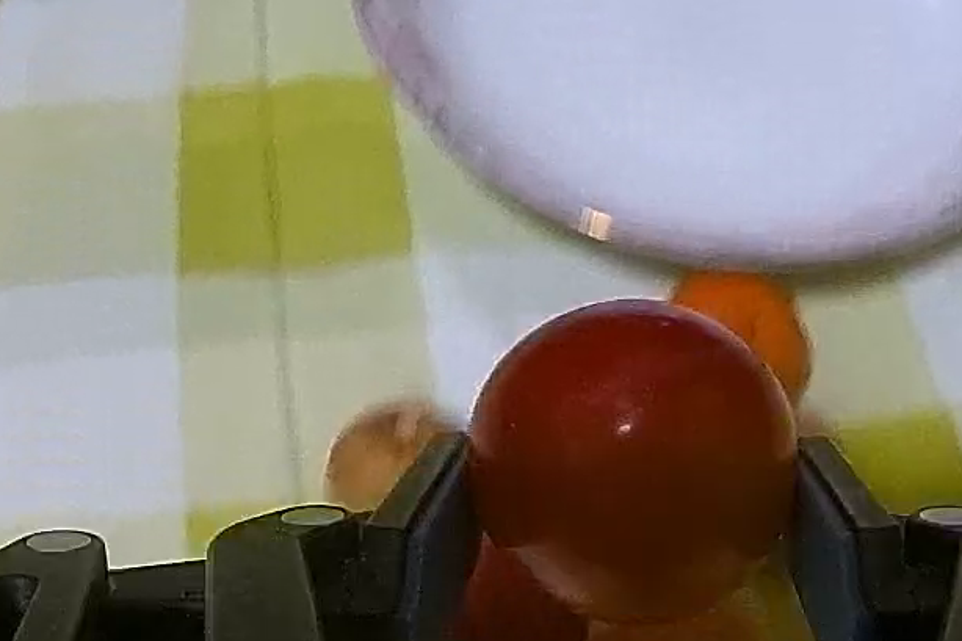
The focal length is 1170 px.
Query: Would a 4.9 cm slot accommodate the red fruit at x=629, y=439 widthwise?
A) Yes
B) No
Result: A
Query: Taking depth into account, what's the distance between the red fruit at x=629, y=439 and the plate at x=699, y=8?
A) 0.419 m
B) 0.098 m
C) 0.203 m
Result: C
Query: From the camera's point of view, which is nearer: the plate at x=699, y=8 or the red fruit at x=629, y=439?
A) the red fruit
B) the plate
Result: A
